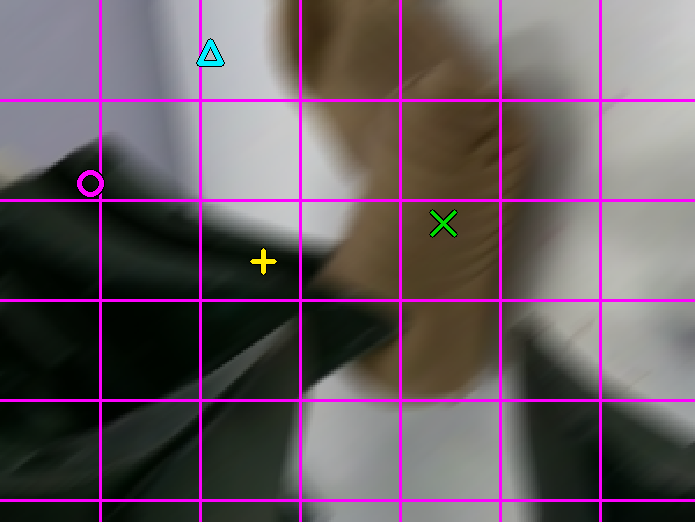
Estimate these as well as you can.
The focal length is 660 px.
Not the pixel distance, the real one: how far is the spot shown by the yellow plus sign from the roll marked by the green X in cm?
About 6.7 centimetres.

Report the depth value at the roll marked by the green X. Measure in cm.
About 17.2 centimetres.

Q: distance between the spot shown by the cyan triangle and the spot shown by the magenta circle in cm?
About 33.7 centimetres.

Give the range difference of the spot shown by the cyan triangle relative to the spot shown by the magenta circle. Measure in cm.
About 30.6 centimetres.

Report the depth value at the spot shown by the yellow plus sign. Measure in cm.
About 21.4 centimetres.

